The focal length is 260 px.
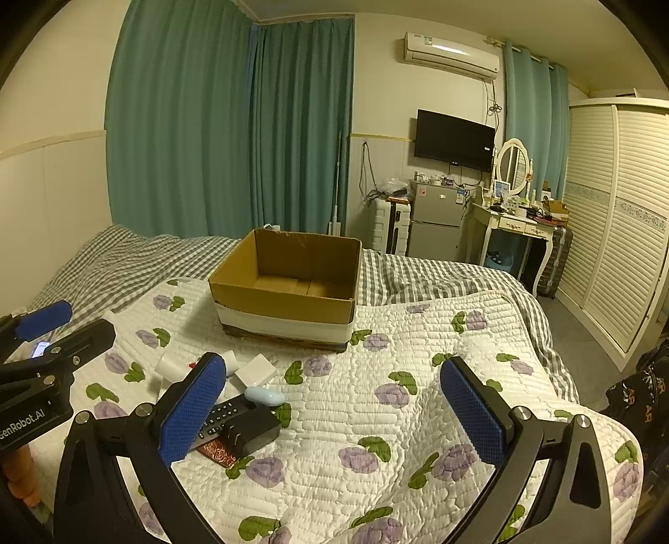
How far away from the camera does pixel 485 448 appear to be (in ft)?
0.202

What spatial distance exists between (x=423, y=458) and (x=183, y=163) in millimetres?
1707

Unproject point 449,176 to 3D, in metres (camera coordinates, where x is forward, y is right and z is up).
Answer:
(1.977, 1.013, 0.922)

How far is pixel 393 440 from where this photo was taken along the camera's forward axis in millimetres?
273

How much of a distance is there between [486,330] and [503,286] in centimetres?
13.7

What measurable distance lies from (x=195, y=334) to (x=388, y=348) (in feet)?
1.105

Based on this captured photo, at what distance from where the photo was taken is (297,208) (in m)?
2.362

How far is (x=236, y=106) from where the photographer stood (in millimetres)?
1698

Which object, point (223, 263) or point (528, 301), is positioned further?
point (528, 301)

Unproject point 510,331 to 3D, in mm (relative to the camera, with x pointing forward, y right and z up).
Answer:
(390, 325, -93)

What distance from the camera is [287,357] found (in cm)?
39.3

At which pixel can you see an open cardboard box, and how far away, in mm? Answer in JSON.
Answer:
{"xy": [289, 312], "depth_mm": 355}

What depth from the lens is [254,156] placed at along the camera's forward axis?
6.946ft

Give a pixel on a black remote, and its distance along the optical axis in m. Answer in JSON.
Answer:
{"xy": [221, 414], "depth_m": 0.277}

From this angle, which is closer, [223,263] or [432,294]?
[223,263]

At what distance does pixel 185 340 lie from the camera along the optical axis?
1.269 ft

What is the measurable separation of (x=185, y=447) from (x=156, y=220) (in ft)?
4.938

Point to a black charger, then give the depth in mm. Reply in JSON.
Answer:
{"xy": [250, 429], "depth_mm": 251}

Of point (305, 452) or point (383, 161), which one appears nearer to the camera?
point (305, 452)

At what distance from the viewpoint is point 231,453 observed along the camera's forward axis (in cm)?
24.2
